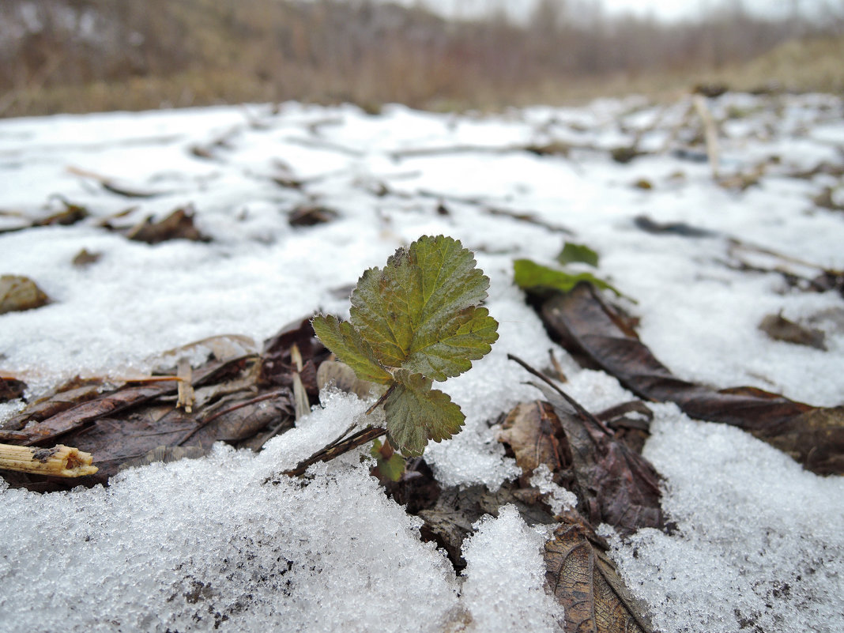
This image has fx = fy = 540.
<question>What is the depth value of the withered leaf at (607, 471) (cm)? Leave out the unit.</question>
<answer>14.4</answer>
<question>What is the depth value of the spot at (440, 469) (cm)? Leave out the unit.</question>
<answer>14.2</answer>
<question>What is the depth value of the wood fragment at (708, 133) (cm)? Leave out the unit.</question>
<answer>51.2</answer>
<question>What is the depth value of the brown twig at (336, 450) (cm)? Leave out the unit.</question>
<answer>13.2</answer>
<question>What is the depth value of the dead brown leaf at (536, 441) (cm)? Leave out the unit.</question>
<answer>14.9</answer>
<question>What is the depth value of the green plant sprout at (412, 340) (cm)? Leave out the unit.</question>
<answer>13.3</answer>
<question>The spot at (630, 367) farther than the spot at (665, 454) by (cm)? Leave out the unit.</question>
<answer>3.1</answer>
